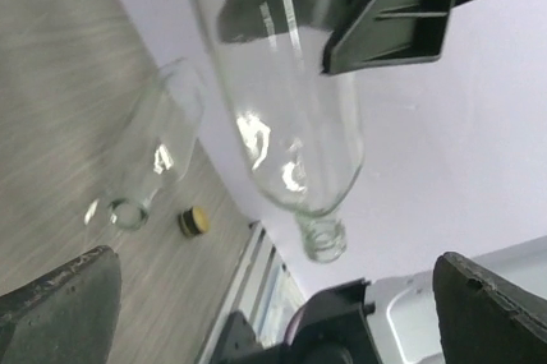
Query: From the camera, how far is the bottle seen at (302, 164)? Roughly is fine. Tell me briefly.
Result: Close to 0.28 m.
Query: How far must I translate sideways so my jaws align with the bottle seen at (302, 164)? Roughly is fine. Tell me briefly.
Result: Estimate: 0.01 m right.
